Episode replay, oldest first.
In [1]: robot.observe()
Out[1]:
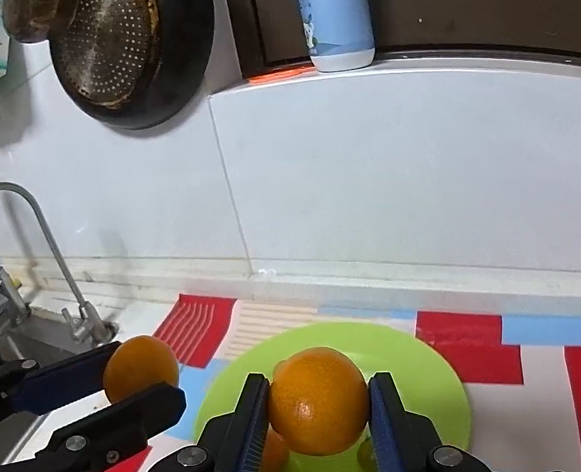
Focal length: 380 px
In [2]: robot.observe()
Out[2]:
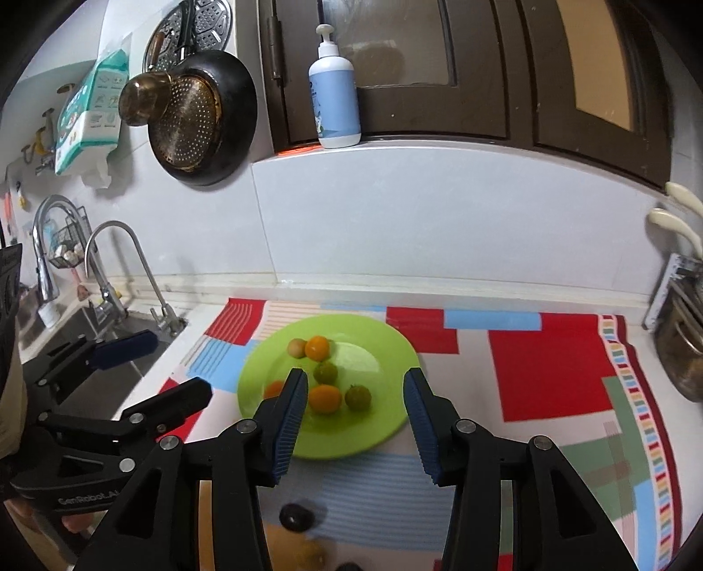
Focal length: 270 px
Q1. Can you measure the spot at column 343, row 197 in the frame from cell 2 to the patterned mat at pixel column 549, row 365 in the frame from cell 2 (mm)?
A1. The Euclidean distance from the spot at column 343, row 197 in the frame from cell 2 to the patterned mat at pixel column 549, row 365 in the frame from cell 2 measures 358 millimeters.

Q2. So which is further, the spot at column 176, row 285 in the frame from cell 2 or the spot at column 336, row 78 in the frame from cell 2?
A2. Of the spot at column 176, row 285 in the frame from cell 2 and the spot at column 336, row 78 in the frame from cell 2, the camera is farther from the spot at column 176, row 285 in the frame from cell 2.

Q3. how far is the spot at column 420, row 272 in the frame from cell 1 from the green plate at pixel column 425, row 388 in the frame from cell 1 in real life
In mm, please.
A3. The direct distance between the green plate at pixel column 425, row 388 in the frame from cell 1 and the spot at column 420, row 272 in the frame from cell 1 works out to 121 millimeters.

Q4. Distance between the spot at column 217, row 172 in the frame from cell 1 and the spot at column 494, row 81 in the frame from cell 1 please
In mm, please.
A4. The direct distance between the spot at column 217, row 172 in the frame from cell 1 and the spot at column 494, row 81 in the frame from cell 1 works out to 274 millimeters.

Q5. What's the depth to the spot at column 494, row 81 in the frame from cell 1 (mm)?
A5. From the lens, the spot at column 494, row 81 in the frame from cell 1 is about 254 millimeters away.

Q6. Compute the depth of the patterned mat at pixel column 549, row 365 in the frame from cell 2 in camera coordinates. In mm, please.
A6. Relative to the camera, the patterned mat at pixel column 549, row 365 in the frame from cell 2 sits at a depth of 287 millimeters.

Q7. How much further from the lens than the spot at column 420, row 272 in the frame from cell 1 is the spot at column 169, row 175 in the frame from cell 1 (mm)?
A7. From the viewpoint, the spot at column 169, row 175 in the frame from cell 1 is farther than the spot at column 420, row 272 in the frame from cell 1 by approximately 55 millimeters.

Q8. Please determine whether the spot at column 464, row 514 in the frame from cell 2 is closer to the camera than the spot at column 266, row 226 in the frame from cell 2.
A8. yes

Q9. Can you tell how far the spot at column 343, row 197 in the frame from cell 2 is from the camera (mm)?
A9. The picture puts the spot at column 343, row 197 in the frame from cell 2 at a depth of 341 millimeters.

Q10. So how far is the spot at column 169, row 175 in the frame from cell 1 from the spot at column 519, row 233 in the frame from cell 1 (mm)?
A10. The spot at column 169, row 175 in the frame from cell 1 and the spot at column 519, row 233 in the frame from cell 1 are 365 millimeters apart.

